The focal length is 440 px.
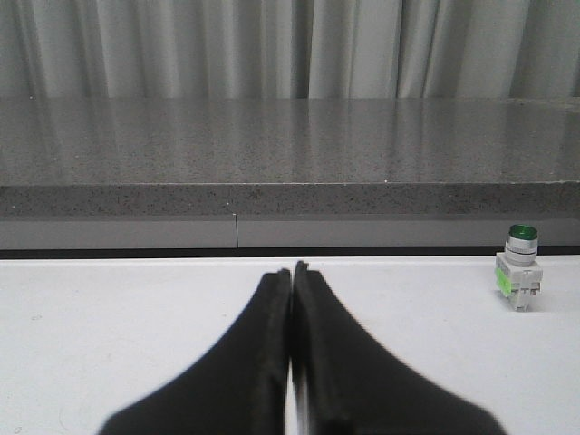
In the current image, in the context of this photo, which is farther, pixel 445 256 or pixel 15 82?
pixel 15 82

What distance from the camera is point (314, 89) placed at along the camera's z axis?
110.1 cm

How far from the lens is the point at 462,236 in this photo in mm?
542

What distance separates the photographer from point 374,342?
82 millimetres

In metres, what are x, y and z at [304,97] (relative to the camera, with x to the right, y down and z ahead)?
(0.036, -0.253, 1.124)

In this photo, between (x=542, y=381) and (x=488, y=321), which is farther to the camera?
(x=488, y=321)

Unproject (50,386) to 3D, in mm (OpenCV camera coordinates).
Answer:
(-188, 148, 351)

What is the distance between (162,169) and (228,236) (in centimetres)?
11.9

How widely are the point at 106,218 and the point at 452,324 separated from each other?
395 mm

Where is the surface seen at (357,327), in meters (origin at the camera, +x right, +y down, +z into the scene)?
(0.013, 0.026, 0.089)

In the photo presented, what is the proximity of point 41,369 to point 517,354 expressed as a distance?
398 mm

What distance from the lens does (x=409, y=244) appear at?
0.547 m

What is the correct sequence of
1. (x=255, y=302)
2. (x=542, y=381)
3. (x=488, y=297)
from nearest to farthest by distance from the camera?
(x=255, y=302), (x=542, y=381), (x=488, y=297)

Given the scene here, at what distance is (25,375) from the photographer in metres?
0.361

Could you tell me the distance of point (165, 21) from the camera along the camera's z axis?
3.413ft

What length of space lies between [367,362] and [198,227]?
478 millimetres

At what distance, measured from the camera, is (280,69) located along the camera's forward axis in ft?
3.602

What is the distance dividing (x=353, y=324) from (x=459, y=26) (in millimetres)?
1153

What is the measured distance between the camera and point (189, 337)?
404mm

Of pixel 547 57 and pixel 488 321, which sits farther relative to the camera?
pixel 547 57

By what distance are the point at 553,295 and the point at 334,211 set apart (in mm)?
241

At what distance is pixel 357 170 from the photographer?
54.7 centimetres

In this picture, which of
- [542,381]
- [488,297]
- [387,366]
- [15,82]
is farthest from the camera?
[15,82]
